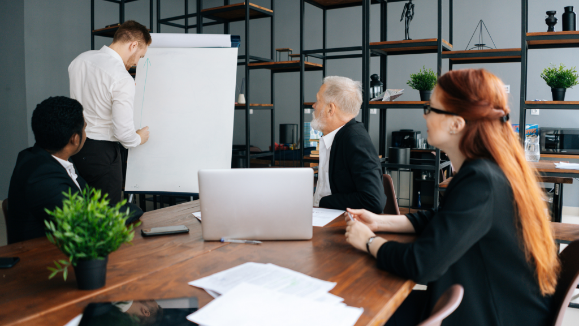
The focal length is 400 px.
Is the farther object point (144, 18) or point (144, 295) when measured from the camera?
point (144, 18)

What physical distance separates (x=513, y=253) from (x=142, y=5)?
7.06 meters

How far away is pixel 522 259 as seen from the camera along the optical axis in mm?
1046

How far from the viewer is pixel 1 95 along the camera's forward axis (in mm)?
5363

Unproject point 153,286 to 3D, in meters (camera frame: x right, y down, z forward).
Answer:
(-0.34, 0.31, 0.99)

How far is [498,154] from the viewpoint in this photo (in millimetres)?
1070

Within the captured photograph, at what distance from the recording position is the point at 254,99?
26.1 ft

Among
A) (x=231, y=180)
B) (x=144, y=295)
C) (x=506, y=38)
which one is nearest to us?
(x=144, y=295)

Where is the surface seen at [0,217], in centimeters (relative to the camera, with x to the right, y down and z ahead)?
(-372, 69, 511)

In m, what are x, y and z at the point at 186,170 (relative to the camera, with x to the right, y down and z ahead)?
(-0.67, 0.05, 2.58)

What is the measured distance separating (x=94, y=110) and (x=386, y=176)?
1.76m

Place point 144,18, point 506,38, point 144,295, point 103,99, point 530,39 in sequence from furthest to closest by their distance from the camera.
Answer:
point 144,18 → point 506,38 → point 530,39 → point 103,99 → point 144,295

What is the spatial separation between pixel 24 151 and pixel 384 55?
10.0ft

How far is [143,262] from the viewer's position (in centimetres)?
115

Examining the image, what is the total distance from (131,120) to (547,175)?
9.98 ft

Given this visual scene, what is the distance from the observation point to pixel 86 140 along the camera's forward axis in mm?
2318

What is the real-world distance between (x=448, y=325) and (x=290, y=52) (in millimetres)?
6619

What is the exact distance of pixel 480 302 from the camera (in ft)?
3.52

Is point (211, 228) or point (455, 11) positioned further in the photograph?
point (455, 11)

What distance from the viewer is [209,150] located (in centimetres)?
260

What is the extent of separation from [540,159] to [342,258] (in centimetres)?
437

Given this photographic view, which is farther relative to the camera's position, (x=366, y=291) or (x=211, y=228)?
(x=211, y=228)

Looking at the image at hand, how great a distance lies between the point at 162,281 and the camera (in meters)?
1.02
